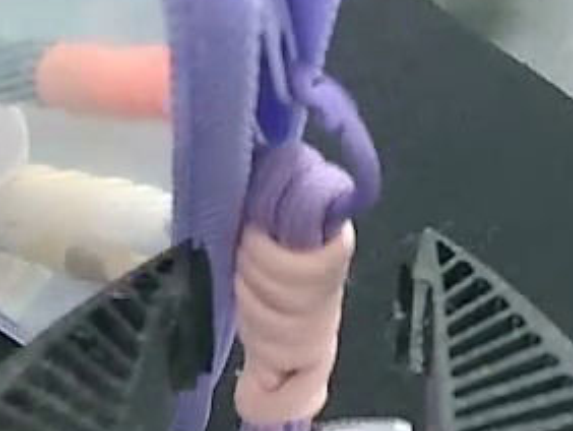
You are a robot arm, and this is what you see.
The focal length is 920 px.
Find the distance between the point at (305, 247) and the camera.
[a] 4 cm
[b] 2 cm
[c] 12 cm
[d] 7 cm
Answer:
[c] 12 cm
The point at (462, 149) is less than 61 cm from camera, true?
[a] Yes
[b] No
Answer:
[a] Yes
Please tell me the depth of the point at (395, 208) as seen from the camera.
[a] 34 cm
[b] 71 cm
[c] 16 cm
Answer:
[a] 34 cm
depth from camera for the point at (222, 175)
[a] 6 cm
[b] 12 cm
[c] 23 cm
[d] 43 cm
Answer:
[b] 12 cm
